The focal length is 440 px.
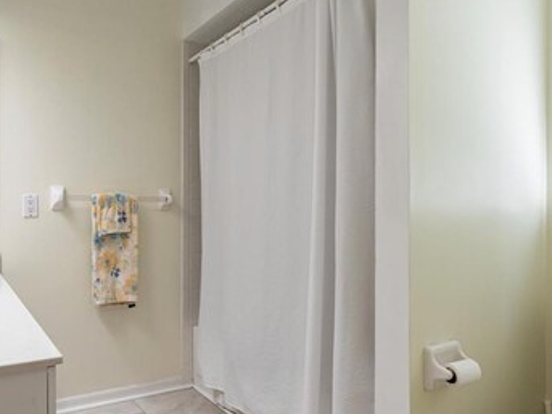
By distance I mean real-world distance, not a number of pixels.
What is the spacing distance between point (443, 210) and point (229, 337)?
4.07 ft

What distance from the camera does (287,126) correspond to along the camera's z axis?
1961mm

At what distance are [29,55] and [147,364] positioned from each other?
72.7 inches

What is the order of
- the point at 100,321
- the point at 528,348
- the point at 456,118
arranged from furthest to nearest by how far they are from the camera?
the point at 100,321, the point at 528,348, the point at 456,118

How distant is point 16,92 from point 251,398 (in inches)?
75.8

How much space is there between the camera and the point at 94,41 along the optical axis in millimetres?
2390

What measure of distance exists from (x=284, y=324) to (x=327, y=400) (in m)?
0.35

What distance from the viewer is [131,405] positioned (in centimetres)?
239

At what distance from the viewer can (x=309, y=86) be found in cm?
185

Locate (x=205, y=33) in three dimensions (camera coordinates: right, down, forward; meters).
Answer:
(-0.44, -1.04, 2.66)

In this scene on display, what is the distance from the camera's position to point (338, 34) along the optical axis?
5.47ft

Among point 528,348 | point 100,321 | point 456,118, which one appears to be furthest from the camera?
point 100,321

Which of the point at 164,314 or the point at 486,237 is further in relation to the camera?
the point at 164,314

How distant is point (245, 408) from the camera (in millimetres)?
2111

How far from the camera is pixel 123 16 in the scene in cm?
250

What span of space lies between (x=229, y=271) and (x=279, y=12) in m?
1.24

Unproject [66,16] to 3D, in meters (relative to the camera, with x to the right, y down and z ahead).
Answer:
(-1.15, -1.03, 2.30)

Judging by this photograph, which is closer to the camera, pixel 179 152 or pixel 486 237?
pixel 486 237

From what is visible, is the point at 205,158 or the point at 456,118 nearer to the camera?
the point at 456,118

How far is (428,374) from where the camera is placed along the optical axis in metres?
1.43

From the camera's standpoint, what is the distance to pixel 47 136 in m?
2.23

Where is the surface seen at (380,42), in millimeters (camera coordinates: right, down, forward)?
(320, -525, 1512)

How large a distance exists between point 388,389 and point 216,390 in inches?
51.5
